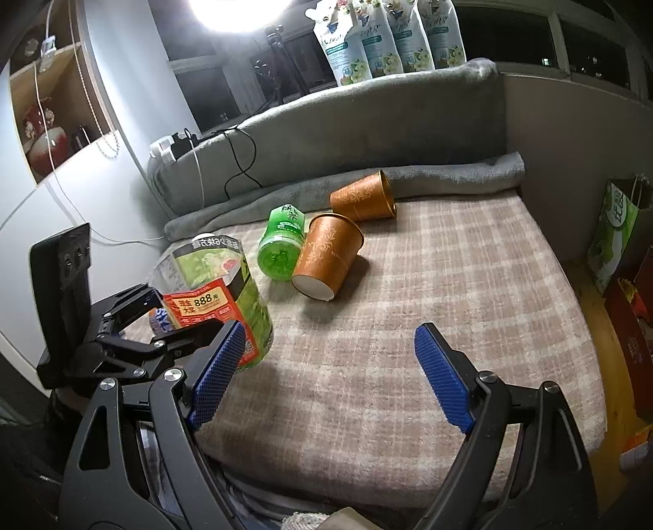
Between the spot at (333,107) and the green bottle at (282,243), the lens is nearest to the green bottle at (282,243).
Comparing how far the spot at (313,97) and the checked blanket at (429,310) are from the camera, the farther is the spot at (313,97).
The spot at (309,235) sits 29 centimetres from the camera.
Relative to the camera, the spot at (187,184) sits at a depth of 55 centimetres.
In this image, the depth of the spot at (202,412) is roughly 6 centimetres.
